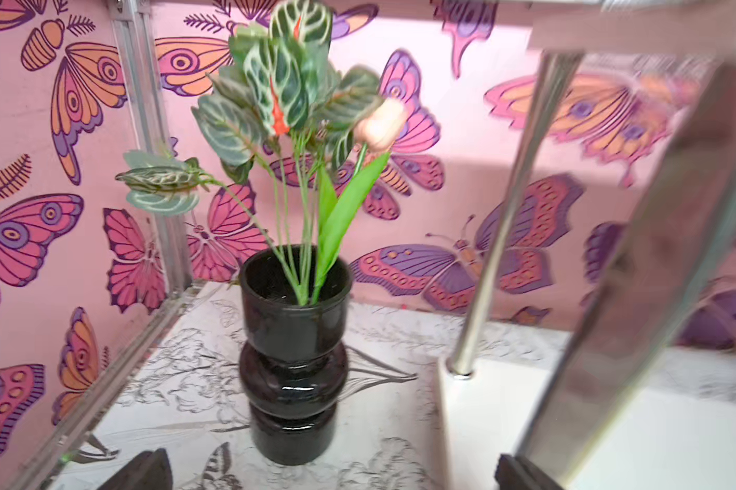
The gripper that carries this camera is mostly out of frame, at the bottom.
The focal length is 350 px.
Relative to the jaws, the side-to-side position of the black vase @ [293, 358] is 0.033 m left.
For the fingertips to be even with the black vase @ [293, 358], the arm must advance 0.154 m.
